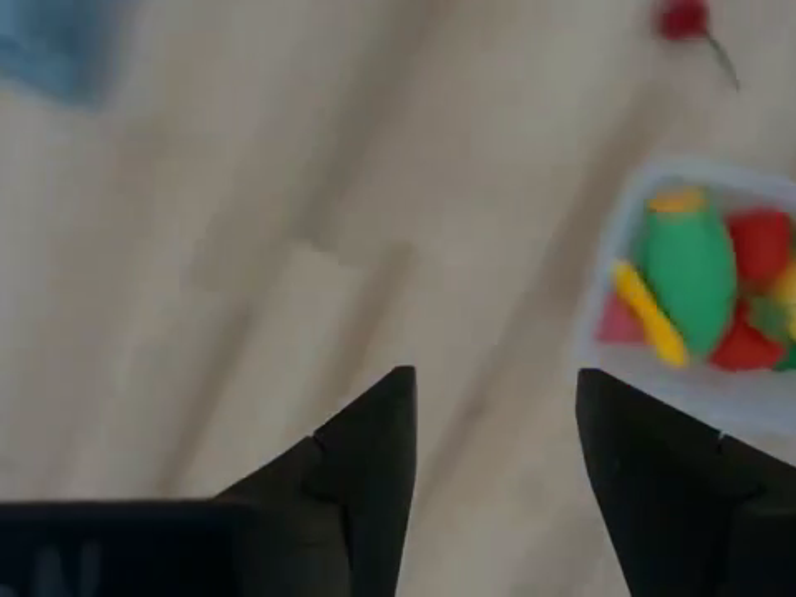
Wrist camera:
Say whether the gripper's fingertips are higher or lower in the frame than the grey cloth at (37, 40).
The gripper's fingertips are lower in the frame.

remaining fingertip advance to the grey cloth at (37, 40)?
18.3 cm.

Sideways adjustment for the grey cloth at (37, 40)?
Roughly 20.7 cm to the left.

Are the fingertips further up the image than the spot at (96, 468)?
Yes.

